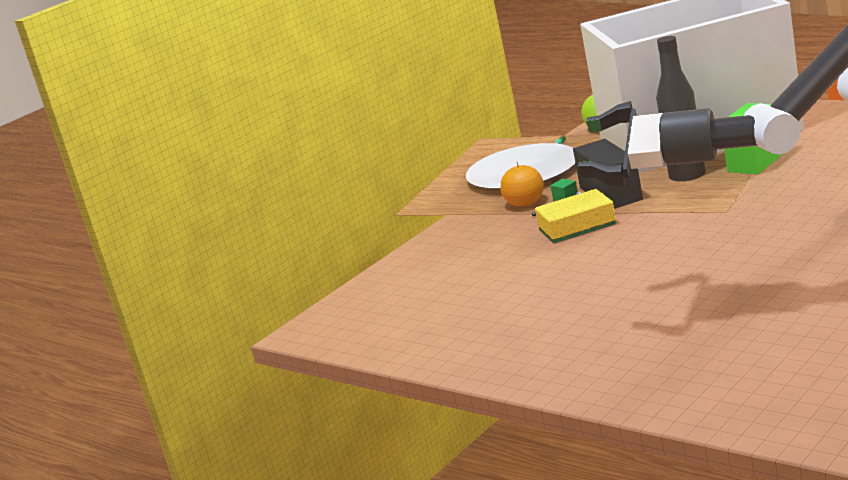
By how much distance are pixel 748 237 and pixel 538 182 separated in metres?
0.394

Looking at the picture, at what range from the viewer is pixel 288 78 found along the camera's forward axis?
2337mm

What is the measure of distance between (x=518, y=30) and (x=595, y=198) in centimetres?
391.9

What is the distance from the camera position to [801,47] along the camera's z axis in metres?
4.794

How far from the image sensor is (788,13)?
2.169m

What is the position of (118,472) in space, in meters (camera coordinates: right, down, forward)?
(-0.698, 0.531, 3.045)

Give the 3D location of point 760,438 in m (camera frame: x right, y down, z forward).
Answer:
(0.365, 0.215, 1.446)

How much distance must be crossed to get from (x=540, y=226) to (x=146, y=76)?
0.665 metres

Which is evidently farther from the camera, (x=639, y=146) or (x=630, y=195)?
(x=630, y=195)

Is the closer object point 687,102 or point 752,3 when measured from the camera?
point 687,102

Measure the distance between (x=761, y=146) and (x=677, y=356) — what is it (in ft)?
0.924

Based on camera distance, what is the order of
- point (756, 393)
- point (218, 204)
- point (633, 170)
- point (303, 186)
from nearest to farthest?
point (756, 393), point (633, 170), point (218, 204), point (303, 186)

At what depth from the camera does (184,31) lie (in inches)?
84.87

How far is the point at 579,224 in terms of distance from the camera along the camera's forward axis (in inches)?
80.24

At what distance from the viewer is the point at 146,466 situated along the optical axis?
304.3cm

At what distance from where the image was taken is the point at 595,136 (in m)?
2.439

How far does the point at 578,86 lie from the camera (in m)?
4.949
